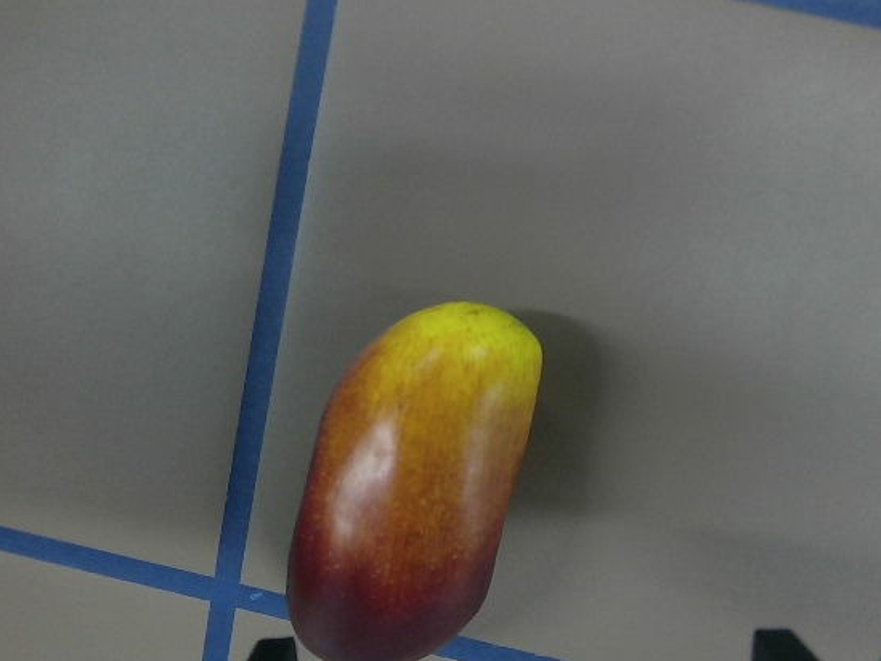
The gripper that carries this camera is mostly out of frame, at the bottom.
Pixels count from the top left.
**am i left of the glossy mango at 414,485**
no

